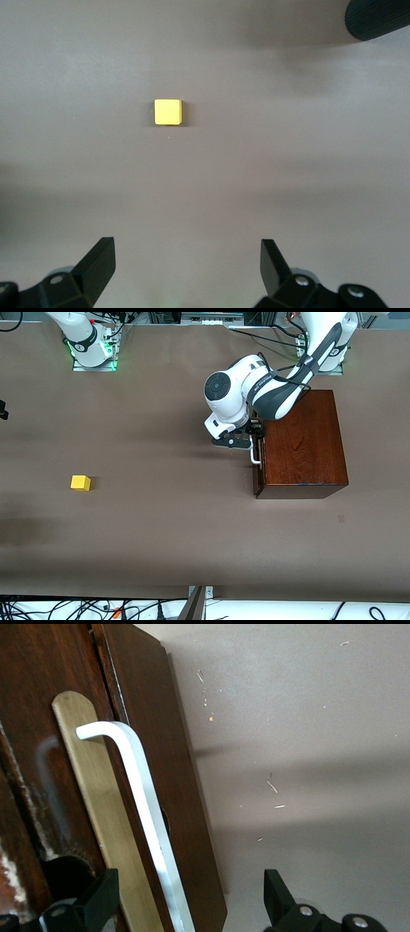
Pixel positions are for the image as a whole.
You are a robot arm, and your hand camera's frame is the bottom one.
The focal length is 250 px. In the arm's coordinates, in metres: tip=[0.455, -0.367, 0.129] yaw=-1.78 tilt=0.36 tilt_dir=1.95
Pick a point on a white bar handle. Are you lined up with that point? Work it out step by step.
White bar handle: at (146, 809)
Going straight down, the gripper lands at: (191, 874)
Error right in the image ≈ -0.015 m
Error up in the image ≈ 0.054 m
Image right, in the arm's axes = (cos(yaw), sin(yaw)) = (cos(-1.78), sin(-1.78)) = (-0.208, -0.978)
Image up, in the arm's axes = (-sin(yaw), cos(yaw)) = (0.978, -0.208)
Move = error right × image right + error up × image up = -0.015 × (-0.208, -0.978) + 0.054 × (0.978, -0.208) = (0.056, 0.003) m
Goal = tip + move = (0.455, -0.367) + (0.056, 0.003) = (0.511, -0.364) m
Distance to move = √(0.056² + 0.003²) = 0.056 m
Lined up (within 0.02 m)? 0.056 ≥ 0.02, so no
